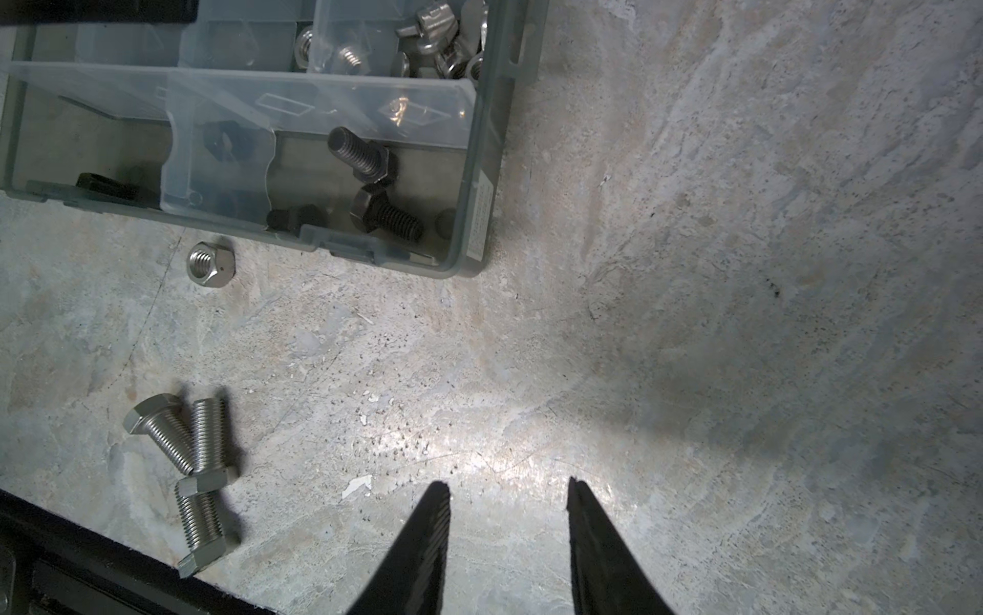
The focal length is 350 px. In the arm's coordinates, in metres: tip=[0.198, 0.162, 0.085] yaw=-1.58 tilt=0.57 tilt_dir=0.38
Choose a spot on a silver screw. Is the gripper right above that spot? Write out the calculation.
Silver screw: pixel (151, 419)
Spot straight below the gripper: (540, 420)
Offset right in the image ≈ -0.236 m
Offset up in the image ≈ -0.008 m
Image right, in the arm's axes = (cos(yaw), sin(yaw)) = (cos(-1.58), sin(-1.58)) = (-0.009, -1.000)
Image up, in the arm's axes = (-sin(yaw), cos(yaw)) = (1.000, -0.009)
Move = offset right × image right + offset up × image up = -0.236 × (-0.009, -1.000) + (-0.008) × (1.000, -0.009) = (-0.006, 0.236) m
Target = tip + move = (0.198, 0.162) + (-0.006, 0.236) = (0.192, 0.398) m
Length of the move = √((-0.006)² + 0.236²) = 0.236 m
Lined up (within 0.02 m)? 0.236 ≥ 0.02, so no
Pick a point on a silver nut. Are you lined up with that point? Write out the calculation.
Silver nut: pixel (210, 259)
Spot straight below the gripper: (540, 420)
Offset right in the image ≈ -0.207 m
Offset up in the image ≈ 0.084 m
Image right, in the arm's axes = (cos(yaw), sin(yaw)) = (cos(-1.58), sin(-1.58)) = (-0.009, -1.000)
Image up, in the arm's axes = (-sin(yaw), cos(yaw)) = (1.000, -0.009)
Move = offset right × image right + offset up × image up = -0.207 × (-0.009, -1.000) + 0.084 × (1.000, -0.009) = (0.086, 0.206) m
Target = tip + move = (0.198, 0.162) + (0.086, 0.206) = (0.284, 0.368) m
Length of the move = √(0.086² + 0.206²) = 0.223 m
Lined up (within 0.02 m)? 0.223 ≥ 0.02, so no
